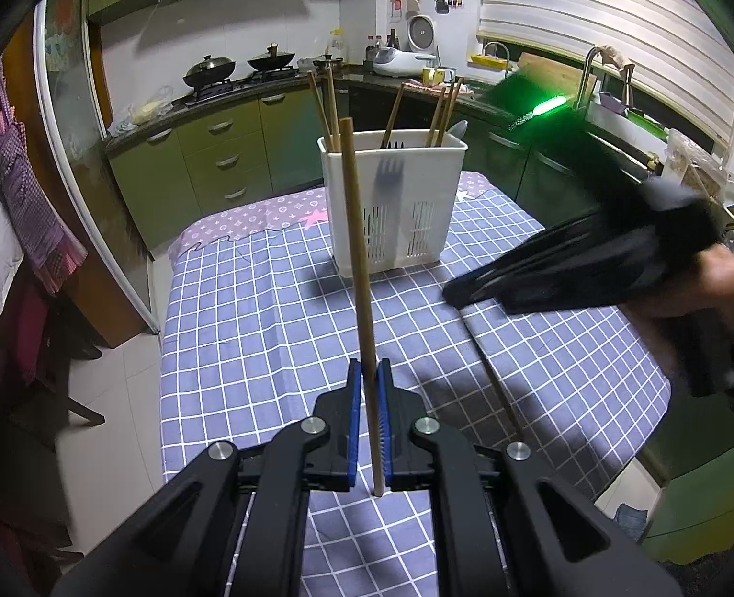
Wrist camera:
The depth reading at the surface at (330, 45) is 1585 millimetres.
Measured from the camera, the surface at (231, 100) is 1161 millimetres away.
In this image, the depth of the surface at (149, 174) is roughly 1135 millimetres.
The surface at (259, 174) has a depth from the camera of 1582 millimetres.
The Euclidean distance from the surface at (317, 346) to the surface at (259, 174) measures 1631 millimetres.
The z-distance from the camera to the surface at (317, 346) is 291 millimetres.
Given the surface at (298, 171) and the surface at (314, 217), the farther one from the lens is the surface at (298, 171).
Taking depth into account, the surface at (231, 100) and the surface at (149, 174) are 580 millimetres apart.
